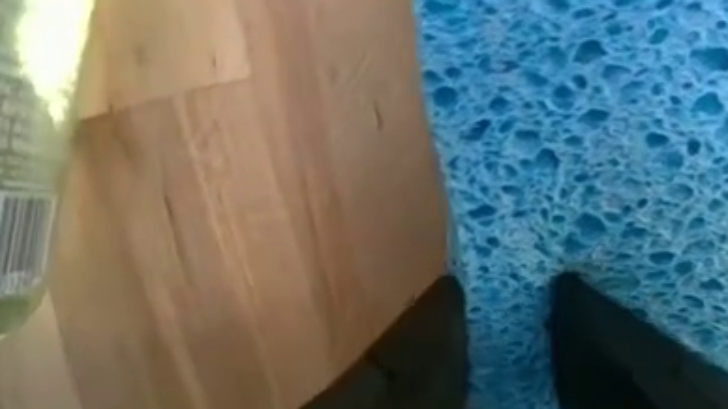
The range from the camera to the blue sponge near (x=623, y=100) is 8.4 cm.
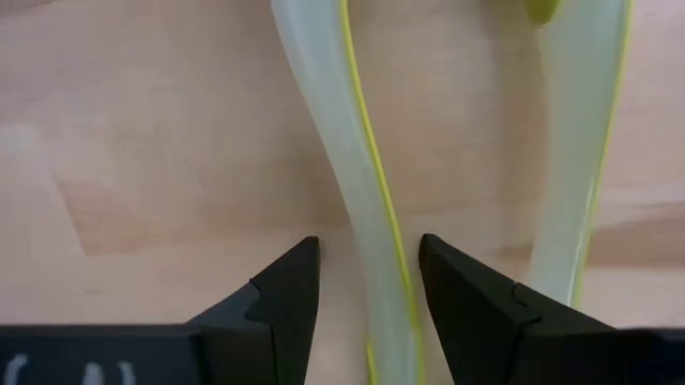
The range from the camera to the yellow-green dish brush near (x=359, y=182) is 10.3 cm.
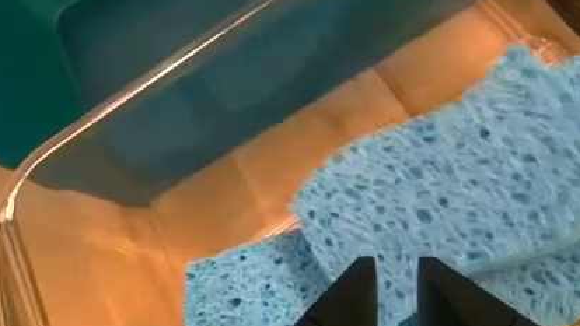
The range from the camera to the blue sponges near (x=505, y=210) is 13.9 cm.
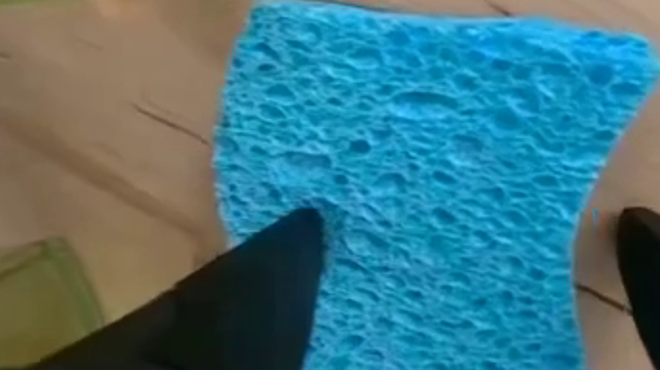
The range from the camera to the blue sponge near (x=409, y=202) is 11.1 cm.
